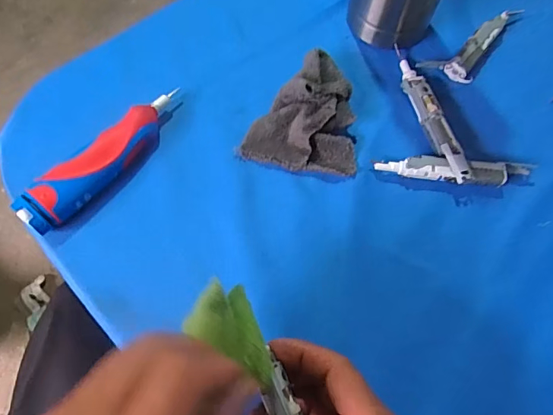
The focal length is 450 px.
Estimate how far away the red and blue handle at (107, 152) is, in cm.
34.8
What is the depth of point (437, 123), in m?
0.39
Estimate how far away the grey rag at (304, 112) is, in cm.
37.6
